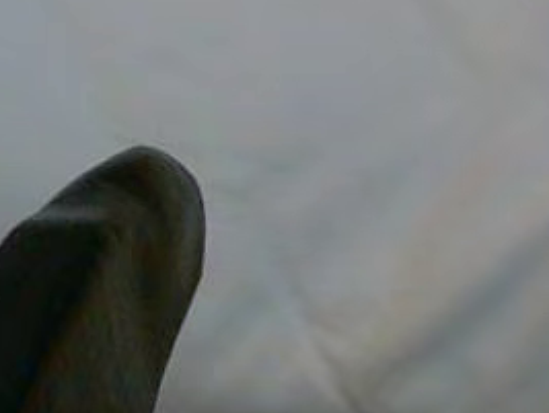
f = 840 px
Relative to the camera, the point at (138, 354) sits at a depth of 3.3 inches.
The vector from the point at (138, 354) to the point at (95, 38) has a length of 7.7 inches.
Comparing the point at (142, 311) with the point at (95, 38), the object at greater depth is the point at (95, 38).
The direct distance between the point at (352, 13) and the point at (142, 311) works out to 8.3 inches.
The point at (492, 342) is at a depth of 10.7 inches.
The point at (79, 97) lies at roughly 10.3 inches from the camera.
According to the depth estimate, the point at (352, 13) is 11.0 inches from the camera.
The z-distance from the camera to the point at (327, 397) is 10.6 inches.
